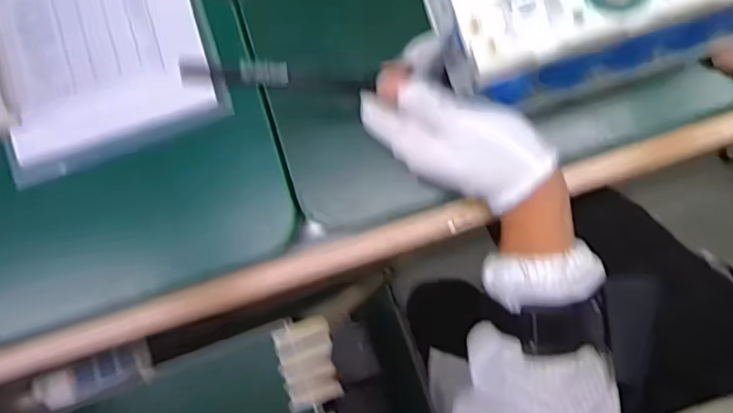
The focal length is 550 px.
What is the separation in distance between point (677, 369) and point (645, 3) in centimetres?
39.4

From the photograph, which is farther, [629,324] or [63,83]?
[63,83]

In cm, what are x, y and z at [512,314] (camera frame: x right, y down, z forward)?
(9.1, 6.6, 33.4)

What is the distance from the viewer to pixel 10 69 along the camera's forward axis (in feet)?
1.426

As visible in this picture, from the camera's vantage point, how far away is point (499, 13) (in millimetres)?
243

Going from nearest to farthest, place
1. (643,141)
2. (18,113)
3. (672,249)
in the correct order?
(643,141) → (18,113) → (672,249)

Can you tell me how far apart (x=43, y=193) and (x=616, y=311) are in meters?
0.622

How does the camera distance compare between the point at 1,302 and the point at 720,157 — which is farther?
the point at 720,157

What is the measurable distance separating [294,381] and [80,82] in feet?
0.900

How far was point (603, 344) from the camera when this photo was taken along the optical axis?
1.102 feet

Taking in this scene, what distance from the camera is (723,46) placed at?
0.351m

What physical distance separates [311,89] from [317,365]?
0.212m

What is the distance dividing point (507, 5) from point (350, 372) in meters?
0.886

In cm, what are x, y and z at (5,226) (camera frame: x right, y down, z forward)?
(-39.0, 2.0, 66.1)

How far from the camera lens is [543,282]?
319 millimetres

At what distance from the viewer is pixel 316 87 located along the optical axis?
17.03 inches

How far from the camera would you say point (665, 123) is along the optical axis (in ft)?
1.251

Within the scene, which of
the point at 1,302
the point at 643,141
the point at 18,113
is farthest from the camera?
the point at 1,302

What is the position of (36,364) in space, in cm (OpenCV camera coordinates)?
(-25.2, 12.1, 47.0)

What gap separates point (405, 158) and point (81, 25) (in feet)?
0.909

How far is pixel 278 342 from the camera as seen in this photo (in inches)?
17.43

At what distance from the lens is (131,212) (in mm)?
801

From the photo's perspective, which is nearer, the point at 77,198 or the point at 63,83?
the point at 63,83
